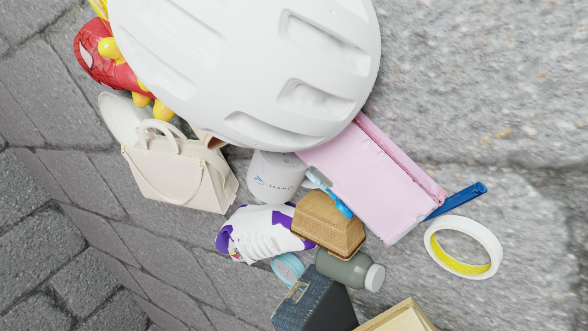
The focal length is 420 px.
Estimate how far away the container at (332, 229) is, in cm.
65.7
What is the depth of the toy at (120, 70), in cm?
71.3
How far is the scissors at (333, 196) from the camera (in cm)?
58.3
